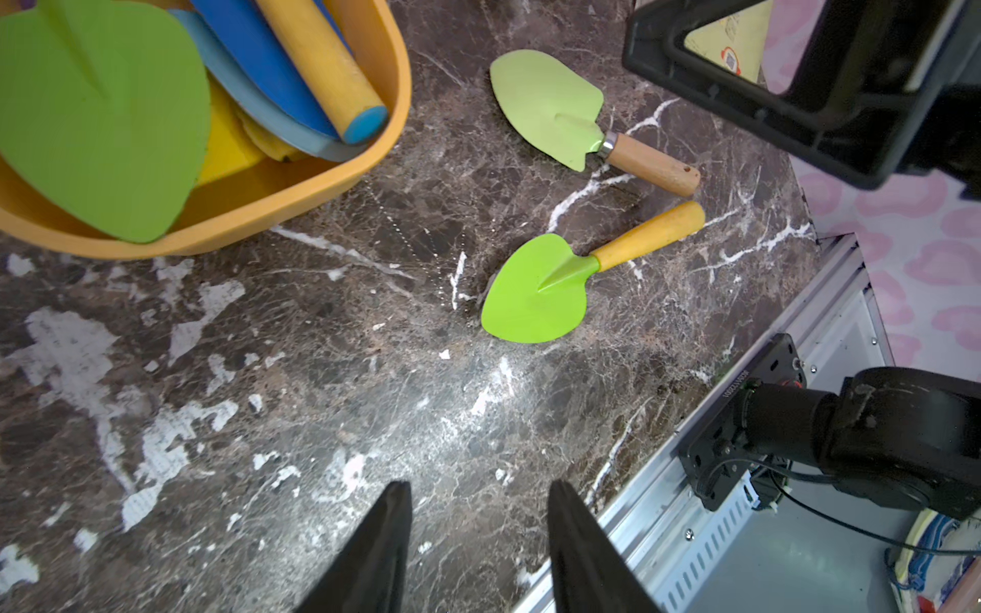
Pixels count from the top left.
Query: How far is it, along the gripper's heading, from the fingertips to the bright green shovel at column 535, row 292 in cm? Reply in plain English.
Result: In the gripper's forward direction, the gap from the tips to the bright green shovel at column 535, row 292 measures 16 cm.
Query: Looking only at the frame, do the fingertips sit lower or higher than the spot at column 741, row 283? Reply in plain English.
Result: The fingertips are lower in the frame.
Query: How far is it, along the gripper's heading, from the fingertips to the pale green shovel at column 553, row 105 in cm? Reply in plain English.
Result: In the gripper's forward direction, the gap from the tips to the pale green shovel at column 553, row 105 measures 24 cm.
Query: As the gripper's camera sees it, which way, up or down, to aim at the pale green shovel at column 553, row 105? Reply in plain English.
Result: Per the wrist feed, pointing the jaws at the pale green shovel at column 553, row 105 needs a move up.
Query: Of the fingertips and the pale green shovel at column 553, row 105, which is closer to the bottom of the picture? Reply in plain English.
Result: The fingertips are closer to the bottom edge than the pale green shovel at column 553, row 105.
